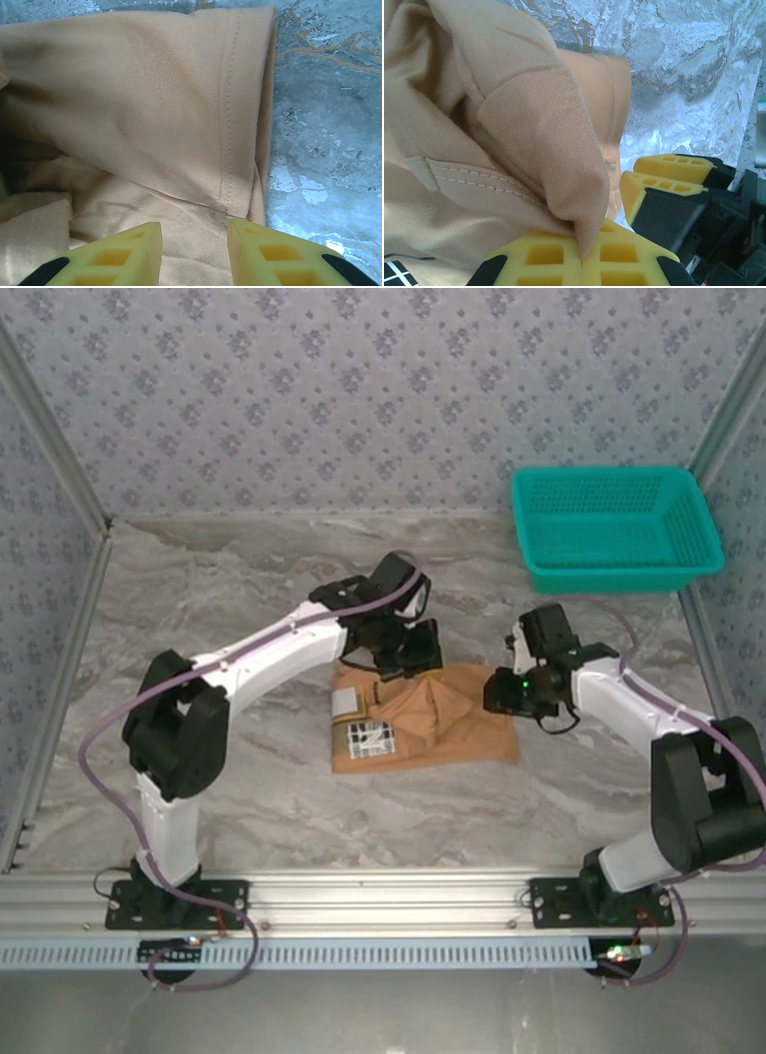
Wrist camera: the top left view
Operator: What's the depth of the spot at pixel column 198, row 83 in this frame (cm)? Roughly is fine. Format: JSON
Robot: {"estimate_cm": 13}
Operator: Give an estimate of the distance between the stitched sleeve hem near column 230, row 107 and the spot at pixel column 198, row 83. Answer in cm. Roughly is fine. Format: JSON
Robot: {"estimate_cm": 2}
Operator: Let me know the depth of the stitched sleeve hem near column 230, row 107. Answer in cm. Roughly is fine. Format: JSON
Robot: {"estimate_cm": 13}
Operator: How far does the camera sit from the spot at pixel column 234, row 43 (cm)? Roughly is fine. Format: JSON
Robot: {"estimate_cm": 13}
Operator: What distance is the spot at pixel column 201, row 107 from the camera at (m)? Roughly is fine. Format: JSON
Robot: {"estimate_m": 0.13}
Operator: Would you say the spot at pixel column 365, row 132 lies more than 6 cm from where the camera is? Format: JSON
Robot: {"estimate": true}
